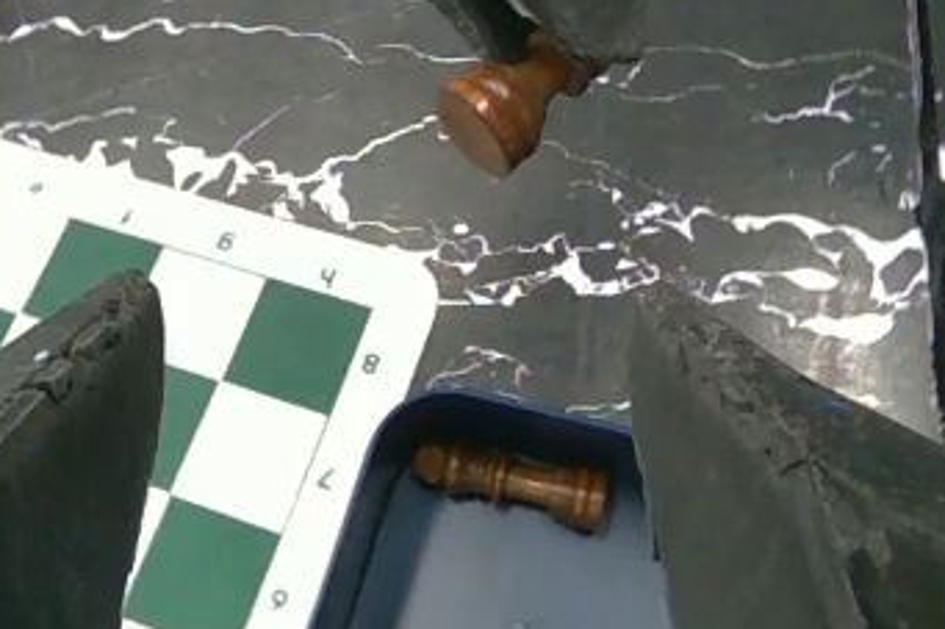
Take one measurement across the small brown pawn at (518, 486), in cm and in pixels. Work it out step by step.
Actual size ≈ 5.5 cm
Edge pixels: (415, 467), (608, 504)
Apparent size = √((608 - 415)² + (504 - 467)²) = 197 px
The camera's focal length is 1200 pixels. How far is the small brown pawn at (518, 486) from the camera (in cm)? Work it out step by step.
Distance = focal length · actual size / apparent size = 1200 · 5.5 / 197 = 33.5 cm
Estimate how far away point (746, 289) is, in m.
0.371
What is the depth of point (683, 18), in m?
0.421
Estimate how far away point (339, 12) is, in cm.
43.8
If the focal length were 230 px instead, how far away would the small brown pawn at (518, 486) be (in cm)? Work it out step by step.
Distance = focal length · actual size / apparent size = 230 · 5.5 / 197 = 6.4 cm
